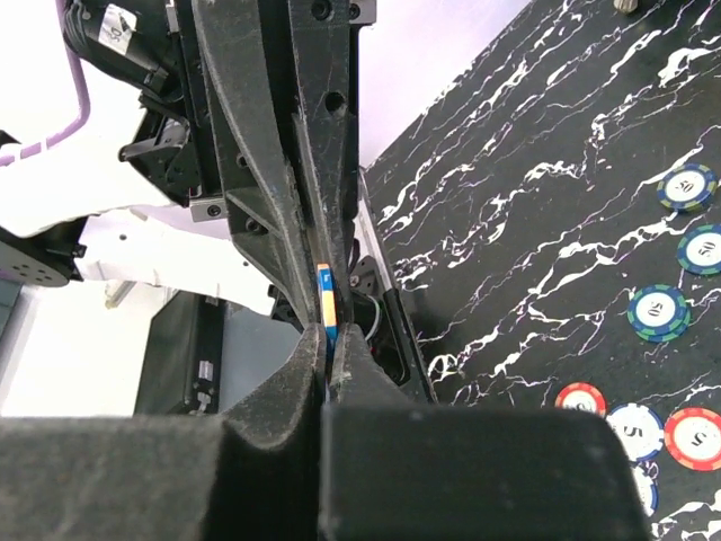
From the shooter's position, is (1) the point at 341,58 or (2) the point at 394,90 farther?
(2) the point at 394,90

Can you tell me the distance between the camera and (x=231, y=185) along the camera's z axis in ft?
0.658

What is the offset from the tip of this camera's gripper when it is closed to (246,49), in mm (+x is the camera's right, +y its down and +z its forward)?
(-32, -96, 21)

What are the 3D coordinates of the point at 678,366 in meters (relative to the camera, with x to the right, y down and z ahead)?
(0.225, 0.068, 0.341)

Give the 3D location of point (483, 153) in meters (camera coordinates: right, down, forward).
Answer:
(0.146, -0.138, 0.580)

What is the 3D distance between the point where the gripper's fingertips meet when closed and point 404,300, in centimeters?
43.5

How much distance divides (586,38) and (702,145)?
0.686 ft

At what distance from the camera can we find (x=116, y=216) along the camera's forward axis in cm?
47.3

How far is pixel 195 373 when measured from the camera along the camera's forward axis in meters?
0.815

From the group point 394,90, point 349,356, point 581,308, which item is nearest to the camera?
point 349,356

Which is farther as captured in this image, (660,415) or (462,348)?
(462,348)

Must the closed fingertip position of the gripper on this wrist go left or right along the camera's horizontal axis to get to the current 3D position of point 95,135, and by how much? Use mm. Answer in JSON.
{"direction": "left", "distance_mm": 175}

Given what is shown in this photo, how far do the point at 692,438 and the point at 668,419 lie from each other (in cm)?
1.8

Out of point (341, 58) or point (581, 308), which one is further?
point (581, 308)

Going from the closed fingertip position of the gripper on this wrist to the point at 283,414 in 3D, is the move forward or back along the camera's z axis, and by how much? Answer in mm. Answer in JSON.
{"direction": "back", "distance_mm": 70}

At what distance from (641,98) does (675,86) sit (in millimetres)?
28

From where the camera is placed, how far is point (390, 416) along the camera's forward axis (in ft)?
0.112

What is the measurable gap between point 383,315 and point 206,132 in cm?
40.7

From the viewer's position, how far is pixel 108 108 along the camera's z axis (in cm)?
33.6

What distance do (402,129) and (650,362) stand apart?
0.493 meters

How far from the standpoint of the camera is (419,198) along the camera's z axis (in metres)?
0.635

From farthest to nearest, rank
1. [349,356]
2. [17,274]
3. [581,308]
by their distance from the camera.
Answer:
1. [17,274]
2. [581,308]
3. [349,356]

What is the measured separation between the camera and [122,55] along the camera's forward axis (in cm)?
24.6

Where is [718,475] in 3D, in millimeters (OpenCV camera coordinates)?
(224, 128, 301)

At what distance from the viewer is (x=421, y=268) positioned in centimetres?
57.9

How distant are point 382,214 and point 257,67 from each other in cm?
51.7

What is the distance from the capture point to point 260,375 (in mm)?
749
